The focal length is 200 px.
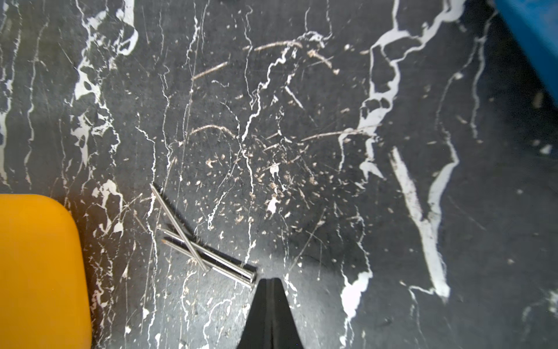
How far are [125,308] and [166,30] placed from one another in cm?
20.1

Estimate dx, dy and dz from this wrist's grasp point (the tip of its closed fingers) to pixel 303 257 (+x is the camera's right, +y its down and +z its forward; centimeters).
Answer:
(2.0, -0.3, 2.9)

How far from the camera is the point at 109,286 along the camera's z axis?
0.15 m

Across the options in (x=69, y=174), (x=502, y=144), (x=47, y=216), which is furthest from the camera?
(x=69, y=174)

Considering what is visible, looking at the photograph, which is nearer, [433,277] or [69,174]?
[433,277]

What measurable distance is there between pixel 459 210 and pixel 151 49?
8.88 inches

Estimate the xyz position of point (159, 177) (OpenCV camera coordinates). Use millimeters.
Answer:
(-83, 1, 146)

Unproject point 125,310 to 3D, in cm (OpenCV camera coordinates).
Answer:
(-11.3, 9.7, 15.2)

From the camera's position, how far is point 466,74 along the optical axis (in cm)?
10.6

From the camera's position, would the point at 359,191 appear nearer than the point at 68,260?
Yes

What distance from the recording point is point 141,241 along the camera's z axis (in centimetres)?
14.9

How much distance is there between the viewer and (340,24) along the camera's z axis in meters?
0.12

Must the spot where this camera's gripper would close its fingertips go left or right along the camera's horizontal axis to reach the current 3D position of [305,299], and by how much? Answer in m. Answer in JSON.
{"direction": "right", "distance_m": 0.021}

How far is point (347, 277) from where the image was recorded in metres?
0.12

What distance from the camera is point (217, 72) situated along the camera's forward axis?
0.452ft

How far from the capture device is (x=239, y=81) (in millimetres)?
135

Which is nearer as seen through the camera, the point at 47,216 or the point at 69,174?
the point at 47,216

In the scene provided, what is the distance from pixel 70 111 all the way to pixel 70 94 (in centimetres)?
1.4

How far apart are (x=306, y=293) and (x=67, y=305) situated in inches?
6.66

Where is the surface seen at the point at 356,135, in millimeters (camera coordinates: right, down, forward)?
(52, -23, 118)

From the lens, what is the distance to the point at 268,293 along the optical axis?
0.08 meters

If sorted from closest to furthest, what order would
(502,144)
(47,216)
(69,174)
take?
(502,144)
(47,216)
(69,174)

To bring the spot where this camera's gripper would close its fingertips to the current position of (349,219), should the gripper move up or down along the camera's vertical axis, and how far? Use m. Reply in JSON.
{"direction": "up", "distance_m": 0.026}

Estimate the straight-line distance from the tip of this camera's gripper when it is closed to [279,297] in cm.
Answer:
1.8

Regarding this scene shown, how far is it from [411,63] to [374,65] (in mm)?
20

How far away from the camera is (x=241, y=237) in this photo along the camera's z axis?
5.21 inches

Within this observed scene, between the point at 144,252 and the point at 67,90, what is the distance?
14.6 centimetres
